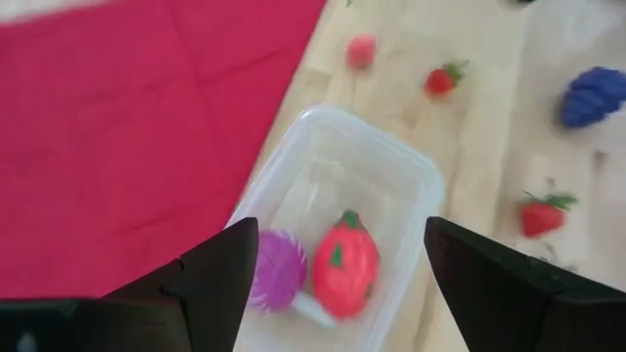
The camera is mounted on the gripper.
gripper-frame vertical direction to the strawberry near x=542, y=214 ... down
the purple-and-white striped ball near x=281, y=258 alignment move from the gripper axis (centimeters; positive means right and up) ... -3, -7
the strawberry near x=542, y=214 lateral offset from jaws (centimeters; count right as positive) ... 19
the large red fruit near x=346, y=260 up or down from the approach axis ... down
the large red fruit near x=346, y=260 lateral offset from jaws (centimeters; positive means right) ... 1
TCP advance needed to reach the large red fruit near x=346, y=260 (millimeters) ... 86
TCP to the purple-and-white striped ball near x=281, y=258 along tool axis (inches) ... 3
